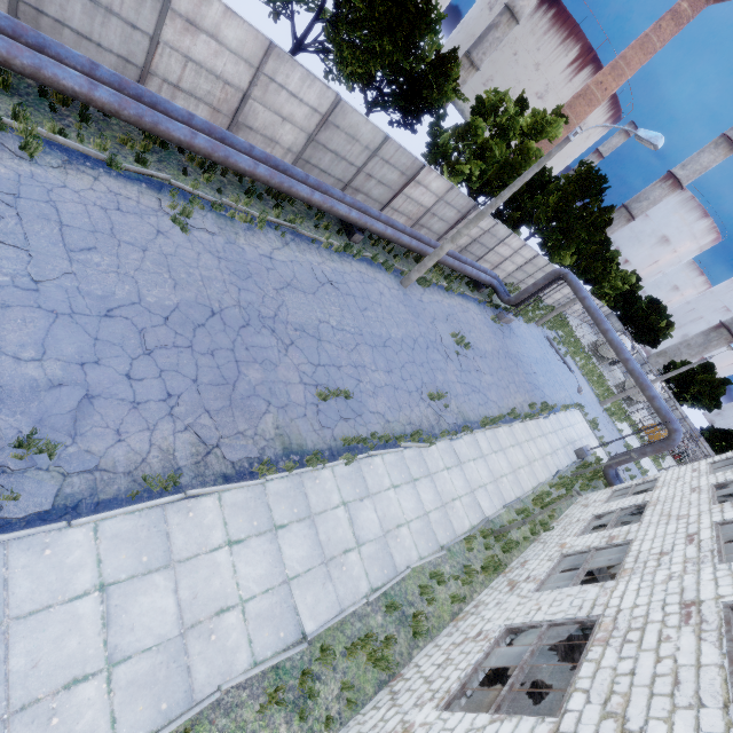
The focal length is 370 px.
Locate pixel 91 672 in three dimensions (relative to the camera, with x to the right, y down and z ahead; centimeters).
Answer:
(-372, 413, 495)

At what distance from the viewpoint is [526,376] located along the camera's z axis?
24.1 metres

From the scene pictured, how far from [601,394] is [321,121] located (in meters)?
35.8

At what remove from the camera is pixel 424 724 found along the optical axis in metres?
5.78

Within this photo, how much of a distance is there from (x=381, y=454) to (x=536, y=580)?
539 centimetres

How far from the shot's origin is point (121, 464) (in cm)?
640

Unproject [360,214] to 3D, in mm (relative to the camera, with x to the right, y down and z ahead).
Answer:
(-272, -6547, 15812)

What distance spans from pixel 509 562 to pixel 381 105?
66.7 feet

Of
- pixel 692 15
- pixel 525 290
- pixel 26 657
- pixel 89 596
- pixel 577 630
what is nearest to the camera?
pixel 26 657

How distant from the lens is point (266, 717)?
596 centimetres

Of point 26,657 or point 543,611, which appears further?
point 543,611

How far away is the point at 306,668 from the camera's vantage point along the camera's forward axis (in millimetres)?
6715

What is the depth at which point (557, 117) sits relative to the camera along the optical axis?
2869cm

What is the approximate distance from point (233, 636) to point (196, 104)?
15.3 metres

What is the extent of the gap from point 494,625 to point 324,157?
17.4m

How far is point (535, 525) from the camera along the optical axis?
14.8 meters

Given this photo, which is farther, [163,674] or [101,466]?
[101,466]

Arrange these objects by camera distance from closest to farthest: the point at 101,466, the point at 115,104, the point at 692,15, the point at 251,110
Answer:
the point at 101,466
the point at 115,104
the point at 251,110
the point at 692,15

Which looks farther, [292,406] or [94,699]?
[292,406]

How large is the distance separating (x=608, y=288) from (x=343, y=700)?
65.4m

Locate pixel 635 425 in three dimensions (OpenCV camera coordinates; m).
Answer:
(29.38, 6.45, 40.09)

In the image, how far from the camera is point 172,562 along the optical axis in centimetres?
617

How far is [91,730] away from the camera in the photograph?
470 cm
